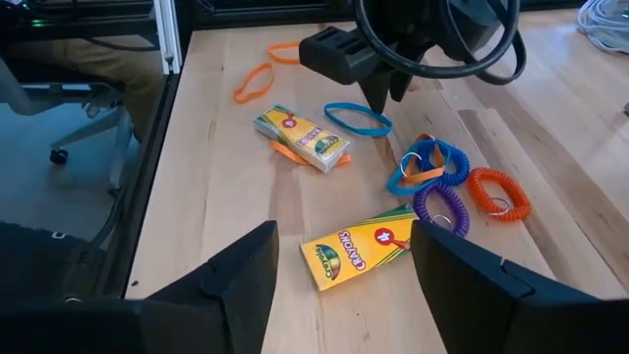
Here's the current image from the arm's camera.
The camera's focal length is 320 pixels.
<question>Which way should the purple coil slide to reach the nearer side edge of the photo, left or right?</question>
<answer>right</answer>
<question>To move the purple coil farther from the frame's centre, would a left or right pan of the camera help?</question>
<answer>left</answer>
